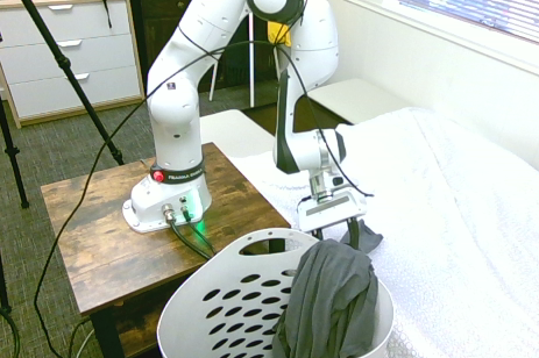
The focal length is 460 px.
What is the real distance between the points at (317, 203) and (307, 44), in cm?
42.1
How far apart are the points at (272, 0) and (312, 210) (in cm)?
55.0
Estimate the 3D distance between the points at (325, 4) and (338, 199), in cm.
47.7
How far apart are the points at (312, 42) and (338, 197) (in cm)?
39.6
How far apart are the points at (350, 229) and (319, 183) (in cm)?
14.4
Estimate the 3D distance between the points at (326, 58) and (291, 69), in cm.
8.6
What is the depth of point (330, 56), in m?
1.031
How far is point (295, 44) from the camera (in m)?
1.028
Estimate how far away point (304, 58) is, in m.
1.025
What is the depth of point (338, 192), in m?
1.160
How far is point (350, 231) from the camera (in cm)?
113.4
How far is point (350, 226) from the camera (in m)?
1.138
